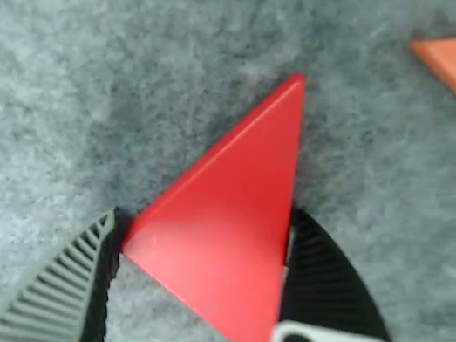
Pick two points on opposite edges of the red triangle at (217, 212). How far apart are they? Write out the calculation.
Actual size: about 3.9 cm
Endpoints: (151, 204), (288, 221)
Size in the image = sqrt((288 - 151)^2 + (221 - 204)^2) = 138 px
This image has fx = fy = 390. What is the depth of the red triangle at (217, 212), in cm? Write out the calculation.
Depth = focal length * actual size / size in the image = 390 * 3.9 / 138 = 11.0 cm
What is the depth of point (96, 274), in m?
0.095
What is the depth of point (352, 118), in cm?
10.8
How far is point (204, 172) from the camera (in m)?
0.105
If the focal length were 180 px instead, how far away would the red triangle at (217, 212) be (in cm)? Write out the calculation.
Depth = focal length * actual size / size in the image = 180 * 3.9 / 138 = 5.1 cm
